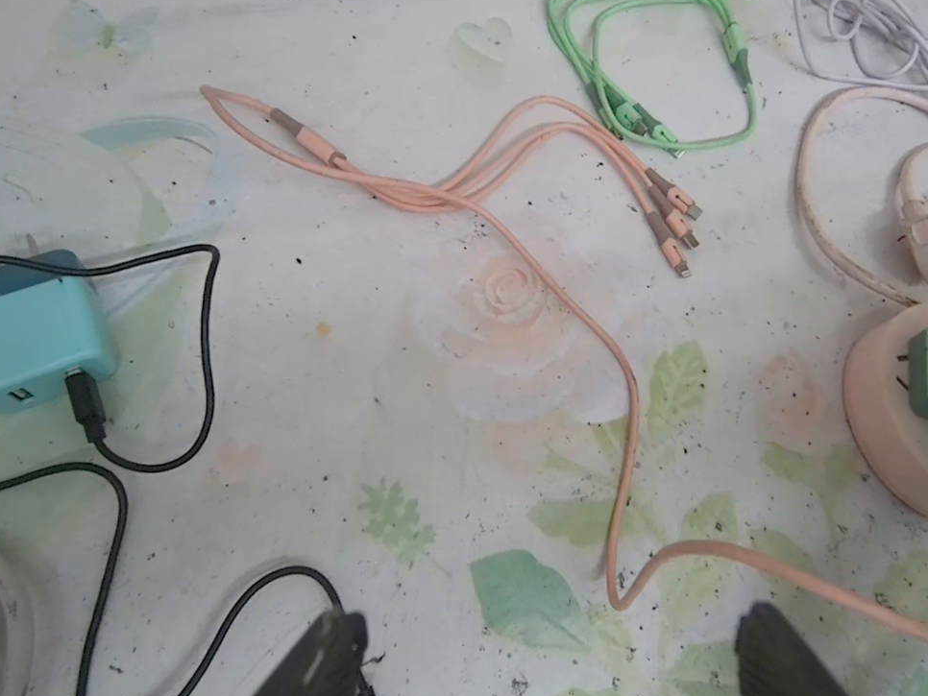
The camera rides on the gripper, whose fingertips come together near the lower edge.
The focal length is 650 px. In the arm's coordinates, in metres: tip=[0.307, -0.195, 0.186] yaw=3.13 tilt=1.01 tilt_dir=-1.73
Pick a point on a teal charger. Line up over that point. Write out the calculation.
Teal charger: at (27, 314)
Spot straight below the gripper: (438, 670)
Error right in the picture ≈ -0.159 m
Error up in the picture ≈ 0.106 m
Picture right, in the arm's axes = (cos(yaw), sin(yaw)) = (cos(3.13), sin(3.13)) = (-1.000, 0.012)
Picture up, in the arm's axes = (-sin(yaw), cos(yaw)) = (-0.012, -1.000)
Move = error right · picture right + error up · picture up = -0.159 · (-1.000, 0.012) + 0.106 · (-0.012, -1.000) = (0.158, -0.108) m
New position = tip + move = (0.307, -0.195) + (0.158, -0.108) = (0.465, -0.303) m
Length of the move = √(0.158² + (-0.108)²) = 0.191 m
Lined up already (within 0.02 m)? 0.191 ≥ 0.02, so no
